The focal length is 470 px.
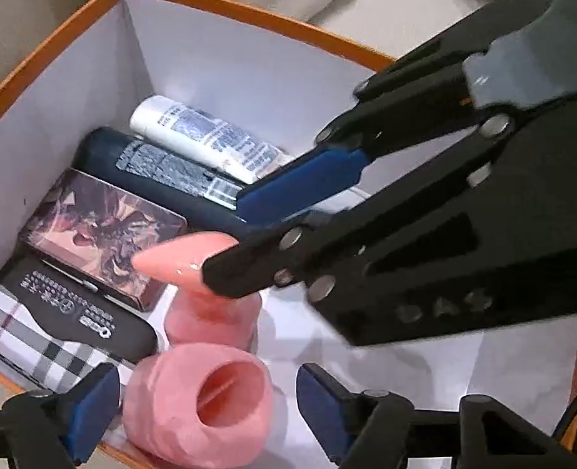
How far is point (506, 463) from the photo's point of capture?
0.067 m

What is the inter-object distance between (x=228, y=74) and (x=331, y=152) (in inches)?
5.64

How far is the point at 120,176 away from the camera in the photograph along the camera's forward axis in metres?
0.264

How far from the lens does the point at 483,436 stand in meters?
0.077

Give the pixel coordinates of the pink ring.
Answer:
(200, 414)

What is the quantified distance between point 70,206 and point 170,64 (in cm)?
10.9

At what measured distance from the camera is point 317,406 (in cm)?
11.6

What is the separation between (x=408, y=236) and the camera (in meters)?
0.087

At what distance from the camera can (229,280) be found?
0.131m

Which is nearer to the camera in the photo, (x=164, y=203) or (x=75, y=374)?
(x=75, y=374)

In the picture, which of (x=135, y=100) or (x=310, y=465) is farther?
(x=135, y=100)

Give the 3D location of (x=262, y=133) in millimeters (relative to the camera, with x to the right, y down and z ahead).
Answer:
(-16, -66, 298)

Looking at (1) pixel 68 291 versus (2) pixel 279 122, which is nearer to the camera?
(1) pixel 68 291

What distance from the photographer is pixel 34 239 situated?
0.791 feet

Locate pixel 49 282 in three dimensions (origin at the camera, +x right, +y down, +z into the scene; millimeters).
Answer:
(-133, 27, 232)

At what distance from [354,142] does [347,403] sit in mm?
81

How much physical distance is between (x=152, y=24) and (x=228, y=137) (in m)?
0.087

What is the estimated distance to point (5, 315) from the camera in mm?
218
